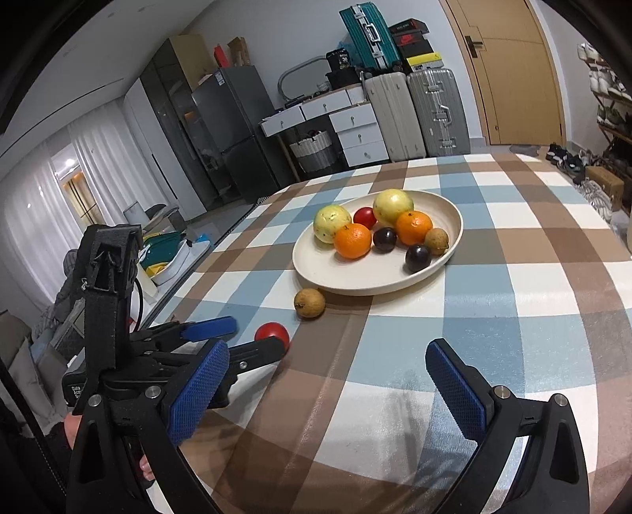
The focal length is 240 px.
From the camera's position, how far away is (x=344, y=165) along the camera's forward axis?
2.017 metres

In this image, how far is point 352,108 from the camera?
150.7cm

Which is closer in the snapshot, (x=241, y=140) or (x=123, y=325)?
(x=123, y=325)

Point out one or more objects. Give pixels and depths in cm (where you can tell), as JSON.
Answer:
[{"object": "checked cloth", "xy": [514, 285], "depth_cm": 17.0}, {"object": "wooden door", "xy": [510, 71]}]

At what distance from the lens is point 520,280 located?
17.0 centimetres

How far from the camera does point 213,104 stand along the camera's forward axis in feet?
5.574

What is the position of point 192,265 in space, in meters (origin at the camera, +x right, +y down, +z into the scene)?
(-0.478, -0.030, 0.761)

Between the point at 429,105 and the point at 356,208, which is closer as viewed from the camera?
the point at 356,208

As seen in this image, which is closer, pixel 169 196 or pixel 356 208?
pixel 356 208

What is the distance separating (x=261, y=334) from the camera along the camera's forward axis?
0.651 feet

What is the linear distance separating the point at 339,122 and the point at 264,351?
6.261ft

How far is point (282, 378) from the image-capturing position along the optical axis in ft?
0.623

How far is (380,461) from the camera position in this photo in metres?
0.114

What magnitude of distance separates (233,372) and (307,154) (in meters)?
2.041

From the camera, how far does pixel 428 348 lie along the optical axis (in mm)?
109

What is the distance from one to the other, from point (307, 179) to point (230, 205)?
3.727 feet

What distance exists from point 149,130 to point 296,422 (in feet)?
12.131

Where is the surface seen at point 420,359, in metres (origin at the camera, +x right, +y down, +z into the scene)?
(0.068, 0.062, 0.161)
